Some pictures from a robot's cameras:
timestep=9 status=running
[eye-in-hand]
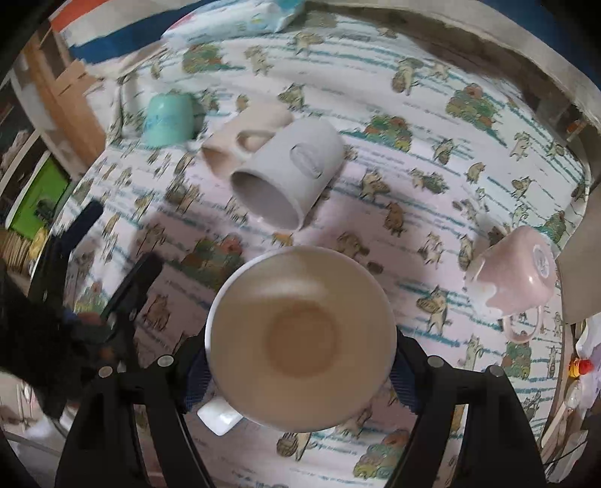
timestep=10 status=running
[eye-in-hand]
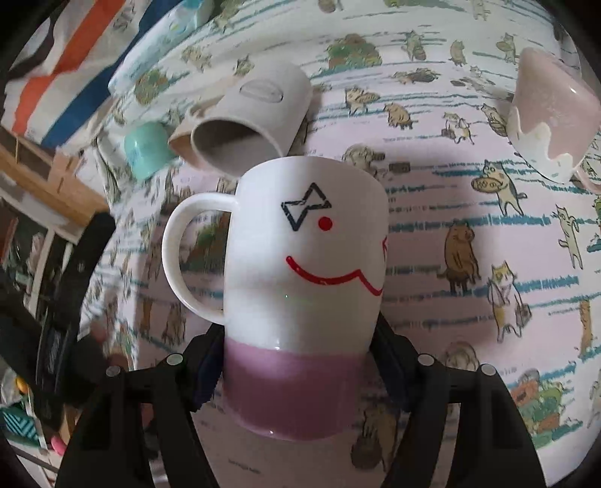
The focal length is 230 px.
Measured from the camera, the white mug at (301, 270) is 0.08 meters away.
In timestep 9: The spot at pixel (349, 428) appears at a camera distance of 0.16 meters.
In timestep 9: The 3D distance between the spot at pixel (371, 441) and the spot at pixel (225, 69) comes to 0.50 meters.
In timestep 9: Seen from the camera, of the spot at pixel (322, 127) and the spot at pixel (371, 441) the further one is the spot at pixel (322, 127).
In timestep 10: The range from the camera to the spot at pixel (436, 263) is 0.12 meters.
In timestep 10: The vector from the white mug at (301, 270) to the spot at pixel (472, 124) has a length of 0.21 meters.
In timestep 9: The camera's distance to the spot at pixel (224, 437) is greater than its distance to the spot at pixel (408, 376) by 0.09 meters.
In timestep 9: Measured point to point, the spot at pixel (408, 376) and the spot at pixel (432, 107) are 0.31 meters apart.
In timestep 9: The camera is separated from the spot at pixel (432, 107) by 0.22 meters.
